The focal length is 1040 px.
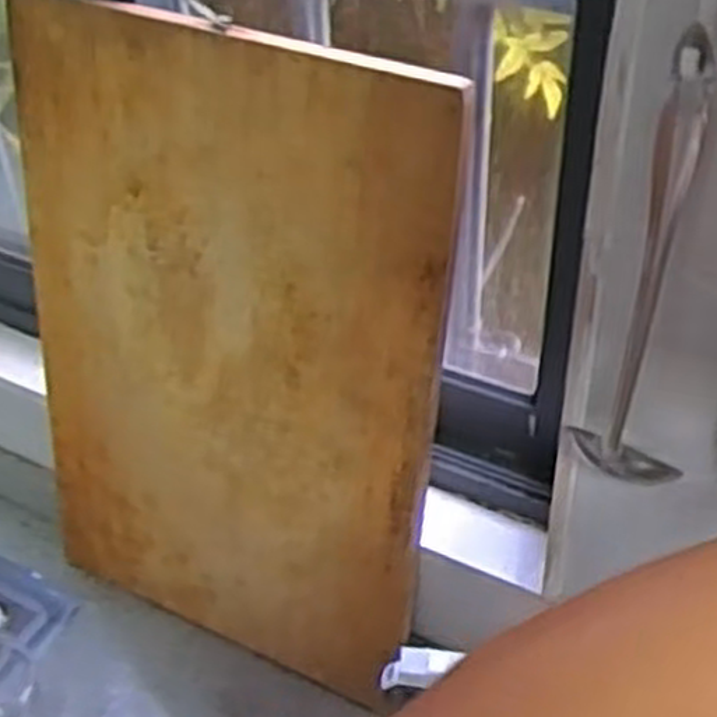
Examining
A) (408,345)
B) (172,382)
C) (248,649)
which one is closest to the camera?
(408,345)

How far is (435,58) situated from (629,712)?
19.31 inches

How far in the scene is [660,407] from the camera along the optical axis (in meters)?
0.537

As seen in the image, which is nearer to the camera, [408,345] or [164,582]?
[408,345]

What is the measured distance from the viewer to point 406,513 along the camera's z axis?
2.239 feet

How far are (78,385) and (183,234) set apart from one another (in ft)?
0.590

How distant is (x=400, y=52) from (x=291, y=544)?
345mm

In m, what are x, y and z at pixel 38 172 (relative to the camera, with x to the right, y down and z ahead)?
(-0.217, -0.126, 0.706)

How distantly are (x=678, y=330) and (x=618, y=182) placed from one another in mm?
90

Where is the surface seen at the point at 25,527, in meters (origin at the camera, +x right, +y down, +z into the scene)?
(-0.289, 0.147, 0.908)

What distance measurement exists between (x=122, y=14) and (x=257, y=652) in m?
0.480

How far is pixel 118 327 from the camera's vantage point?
0.720 metres

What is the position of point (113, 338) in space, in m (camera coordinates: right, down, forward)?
(-0.171, -0.014, 0.727)

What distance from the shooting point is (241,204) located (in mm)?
631

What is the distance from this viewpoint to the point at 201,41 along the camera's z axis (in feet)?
1.945

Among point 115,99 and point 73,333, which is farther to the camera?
point 73,333

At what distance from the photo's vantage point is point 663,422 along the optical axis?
1.766ft

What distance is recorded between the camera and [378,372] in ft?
2.102

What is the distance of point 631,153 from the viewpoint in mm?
458

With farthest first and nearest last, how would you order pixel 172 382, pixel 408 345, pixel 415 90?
1. pixel 172 382
2. pixel 408 345
3. pixel 415 90

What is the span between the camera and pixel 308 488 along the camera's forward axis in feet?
2.315

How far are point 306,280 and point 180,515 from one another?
256 millimetres

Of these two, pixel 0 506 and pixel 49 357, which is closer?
pixel 49 357
